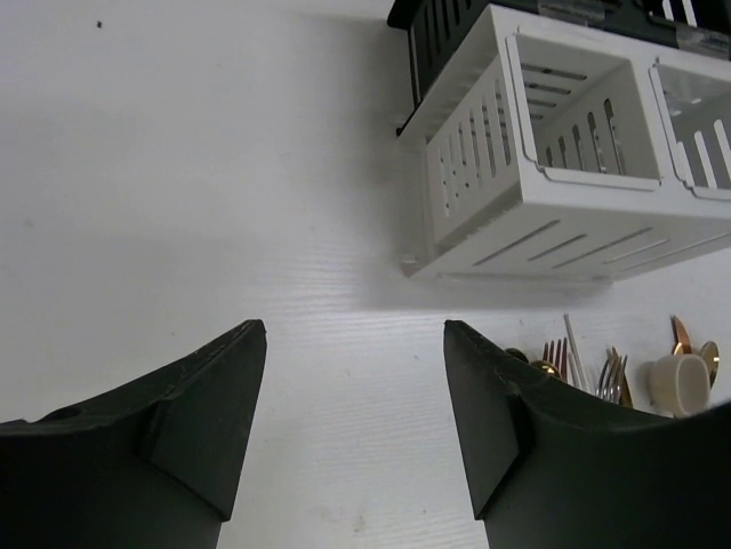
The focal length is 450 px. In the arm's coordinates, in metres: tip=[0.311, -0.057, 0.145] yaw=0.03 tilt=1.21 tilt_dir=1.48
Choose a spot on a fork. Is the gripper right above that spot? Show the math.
Fork: pixel (610, 386)
Spot straight below the gripper: (294, 370)
Gap right in the image ≈ 0.243 m
Gap up in the image ≈ -0.006 m
Image right, in the arm's axes = (cos(yaw), sin(yaw)) = (cos(0.03), sin(0.03)) = (1.000, 0.030)
Image up, in the arm's axes = (-sin(yaw), cos(yaw)) = (-0.030, 1.000)
Move = gap right × image right + gap up × image up = 0.243 × (1.000, 0.030) + (-0.006) × (-0.030, 1.000) = (0.243, 0.001) m
New position = tip + move = (0.311, -0.057) + (0.243, 0.001) = (0.554, -0.056) m
Distance to move = √(0.243² + 0.001²) = 0.243 m
Lined up (within 0.02 m)? 0.243 ≥ 0.02, so no
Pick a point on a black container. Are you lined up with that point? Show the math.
Black container: pixel (438, 25)
Spot straight below the gripper: (294, 370)
Gap right in the image ≈ 0.076 m
Gap up in the image ≈ 0.219 m
Image right, in the arm's axes = (cos(yaw), sin(yaw)) = (cos(0.03), sin(0.03)) = (1.000, 0.030)
Image up, in the arm's axes = (-sin(yaw), cos(yaw)) = (-0.030, 1.000)
Move = gap right × image right + gap up × image up = 0.076 × (1.000, 0.030) + 0.219 × (-0.030, 1.000) = (0.069, 0.221) m
New position = tip + move = (0.311, -0.057) + (0.069, 0.221) = (0.380, 0.164) m
Distance to move = √(0.069² + 0.221²) = 0.232 m
Lined up (within 0.02 m)? 0.232 ≥ 0.02, so no
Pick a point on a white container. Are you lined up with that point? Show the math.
White container: pixel (544, 136)
Spot straight below the gripper: (294, 370)
Gap right in the image ≈ 0.154 m
Gap up in the image ≈ 0.153 m
Image right, in the arm's axes = (cos(yaw), sin(yaw)) = (cos(0.03), sin(0.03)) = (1.000, 0.030)
Image up, in the arm's axes = (-sin(yaw), cos(yaw)) = (-0.030, 1.000)
Move = gap right × image right + gap up × image up = 0.154 × (1.000, 0.030) + 0.153 × (-0.030, 1.000) = (0.149, 0.158) m
New position = tip + move = (0.311, -0.057) + (0.149, 0.158) = (0.460, 0.101) m
Distance to move = √(0.149² + 0.158²) = 0.217 m
Lined up (within 0.02 m)? 0.217 ≥ 0.02, so no
